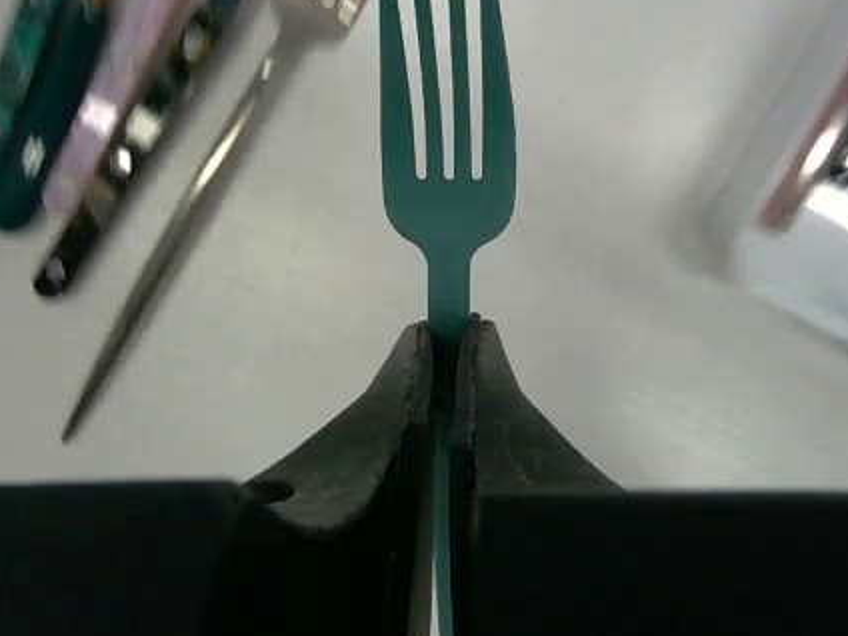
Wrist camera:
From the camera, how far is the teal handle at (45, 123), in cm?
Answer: 25 cm.
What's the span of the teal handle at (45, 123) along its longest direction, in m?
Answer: 0.08 m.
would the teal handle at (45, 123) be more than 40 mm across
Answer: No.
